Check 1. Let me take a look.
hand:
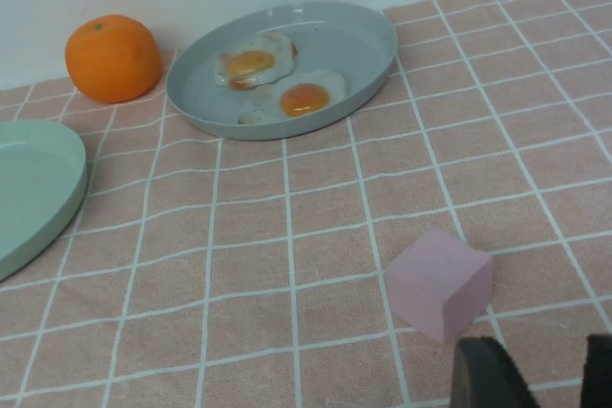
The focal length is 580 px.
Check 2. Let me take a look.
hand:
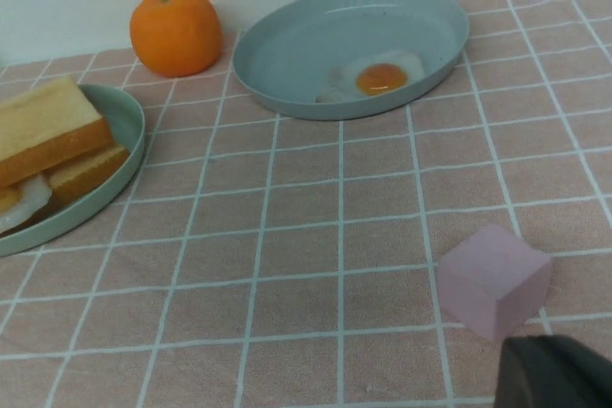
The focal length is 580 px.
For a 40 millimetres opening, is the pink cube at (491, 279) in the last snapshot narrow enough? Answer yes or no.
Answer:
no
